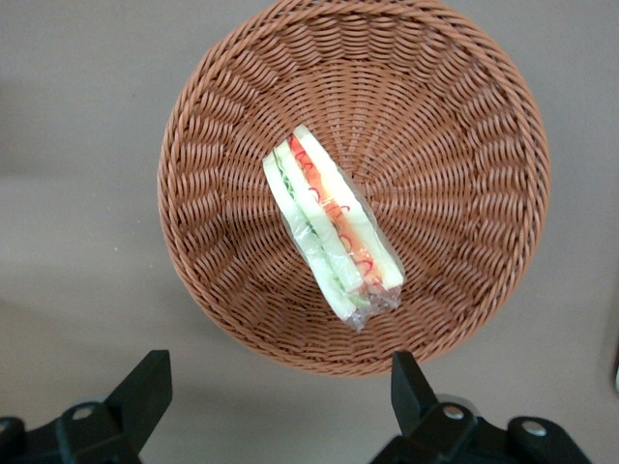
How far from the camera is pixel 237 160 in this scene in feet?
1.038

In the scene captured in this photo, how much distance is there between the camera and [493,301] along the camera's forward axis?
0.297 metres

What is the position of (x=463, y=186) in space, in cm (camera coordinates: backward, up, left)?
(-31.7, 4.3, -12.8)

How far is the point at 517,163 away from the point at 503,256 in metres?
0.072

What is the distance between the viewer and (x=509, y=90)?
0.257 metres

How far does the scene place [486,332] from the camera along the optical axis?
36.1cm

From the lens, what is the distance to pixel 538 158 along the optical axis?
0.271 m

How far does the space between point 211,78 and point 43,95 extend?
0.171 m

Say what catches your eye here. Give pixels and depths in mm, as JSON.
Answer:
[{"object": "round reddish-brown basket", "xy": [455, 146], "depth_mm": 309}, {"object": "sandwich", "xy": [333, 232], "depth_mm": 233}]

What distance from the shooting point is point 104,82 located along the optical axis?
1.040 ft

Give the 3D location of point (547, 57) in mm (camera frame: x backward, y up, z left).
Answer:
(-305, 147, -193)

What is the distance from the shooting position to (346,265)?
0.223 m

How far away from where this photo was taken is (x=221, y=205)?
12.90 inches

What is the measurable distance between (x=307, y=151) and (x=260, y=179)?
2.82 inches

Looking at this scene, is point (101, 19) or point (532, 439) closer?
point (532, 439)

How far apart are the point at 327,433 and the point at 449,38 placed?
1.234 feet

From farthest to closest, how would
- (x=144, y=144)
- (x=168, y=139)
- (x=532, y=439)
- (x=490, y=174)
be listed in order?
(x=144, y=144)
(x=490, y=174)
(x=168, y=139)
(x=532, y=439)

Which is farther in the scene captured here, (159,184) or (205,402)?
(205,402)
